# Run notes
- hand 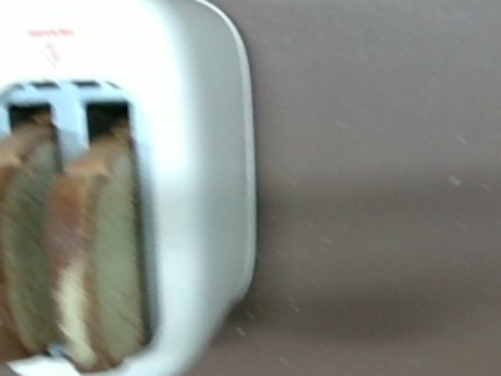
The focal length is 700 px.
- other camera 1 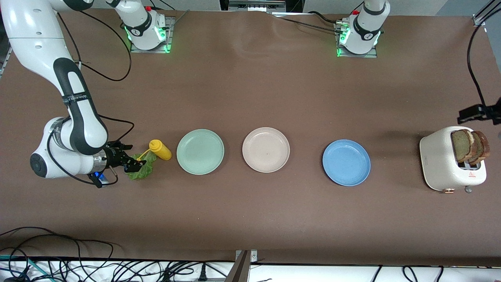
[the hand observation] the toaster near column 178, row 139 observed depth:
36 centimeters
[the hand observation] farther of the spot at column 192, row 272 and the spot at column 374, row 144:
the spot at column 374, row 144
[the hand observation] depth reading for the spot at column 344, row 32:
49 centimeters
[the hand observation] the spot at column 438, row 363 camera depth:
52 centimeters
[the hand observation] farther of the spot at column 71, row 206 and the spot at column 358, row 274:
the spot at column 358, row 274
